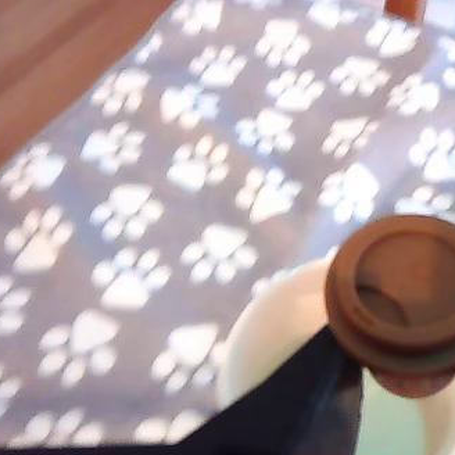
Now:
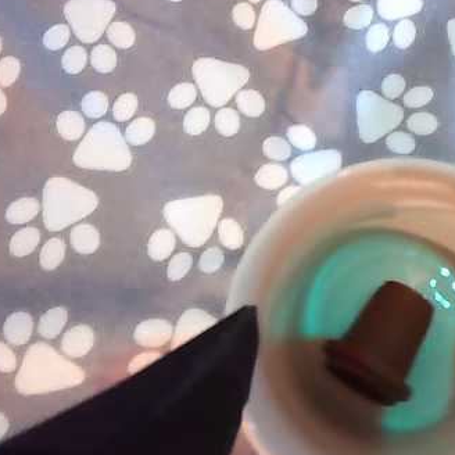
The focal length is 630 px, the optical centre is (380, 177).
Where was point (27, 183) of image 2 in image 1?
[62, 317]
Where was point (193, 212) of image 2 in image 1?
[193, 338]
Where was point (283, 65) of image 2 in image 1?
[272, 231]
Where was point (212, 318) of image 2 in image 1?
[202, 417]
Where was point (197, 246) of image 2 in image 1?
[193, 364]
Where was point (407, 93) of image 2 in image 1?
hidden
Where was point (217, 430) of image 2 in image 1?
on the gripper
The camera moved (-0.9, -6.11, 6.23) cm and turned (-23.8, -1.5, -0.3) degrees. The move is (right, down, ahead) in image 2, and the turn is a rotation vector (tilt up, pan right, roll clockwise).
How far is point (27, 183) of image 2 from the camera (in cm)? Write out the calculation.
Same point in image 1: (62, 317)
Lens distortion: small
Corrected for the turn = (62, 317) rotated by (23.8, 1.5, 0.3) degrees = (84, 50)
Parallax in y = 50 − 183 = -133 px
Pixels from centre = 50 − 177 = -127 px
Depth = (focal length × move down − pixels from centre × move ahead) ÷ parallax = (630 × (-6.11) − (-127) × 6.23) ÷ (-133) = (-3849.3 − (-791.21)) ÷ (-133) = -3058.09 ÷ (-133) = 23.0 cm
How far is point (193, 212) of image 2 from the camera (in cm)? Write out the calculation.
Same point in image 1: (193, 338)
Lens distortion: small
Corrected for the turn = (193, 338) rotated by (23.8, 1.5, 0.3) degrees = (214, 71)
Parallax in y = 71 − 212 = -141 px
Pixels from centre = 71 − 177 = -106 px
Depth = (focal length × move down − pixels from centre × move ahead) ÷ parallax = (630 × (-6.11) − (-106) × 6.23) ÷ (-141) = (-3849.3 − (-660.38)) ÷ (-141) = -3188.92 ÷ (-141) = 22.6 cm
